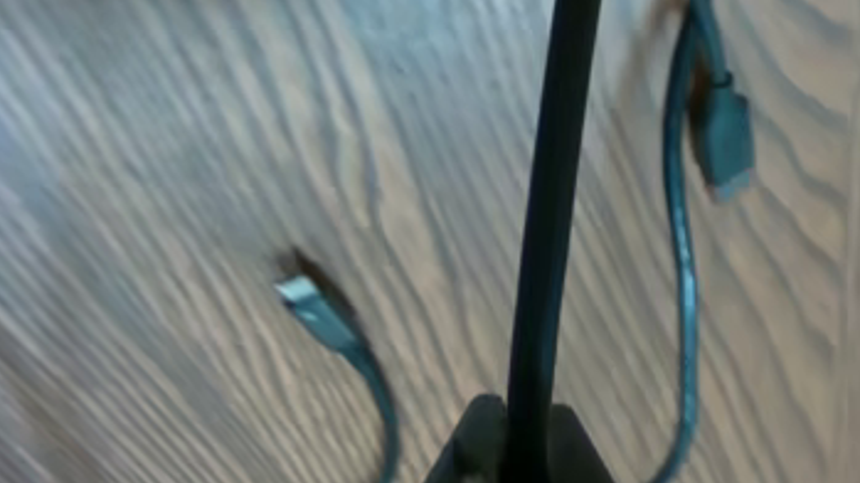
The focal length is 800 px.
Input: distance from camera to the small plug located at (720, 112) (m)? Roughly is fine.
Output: 0.21 meters
